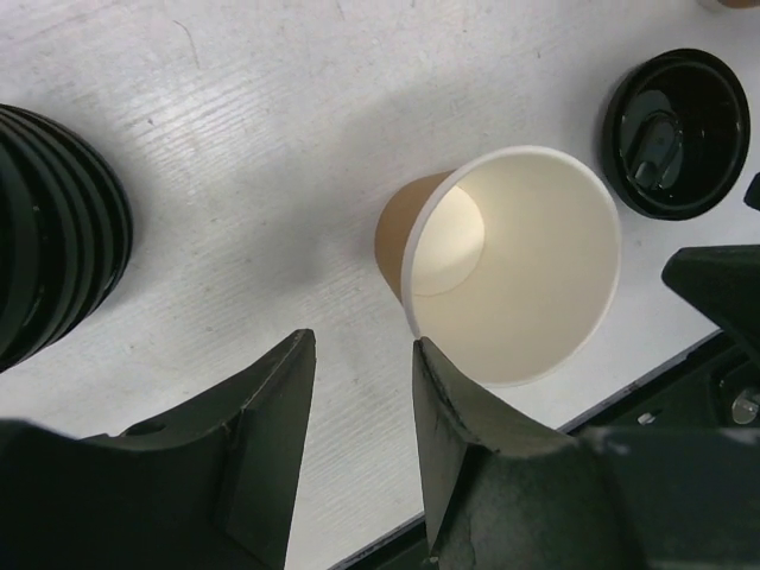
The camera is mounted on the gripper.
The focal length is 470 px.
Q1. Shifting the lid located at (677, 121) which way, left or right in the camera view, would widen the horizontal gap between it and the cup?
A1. Right

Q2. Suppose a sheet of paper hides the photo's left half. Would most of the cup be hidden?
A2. No

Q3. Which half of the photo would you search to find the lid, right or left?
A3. Right

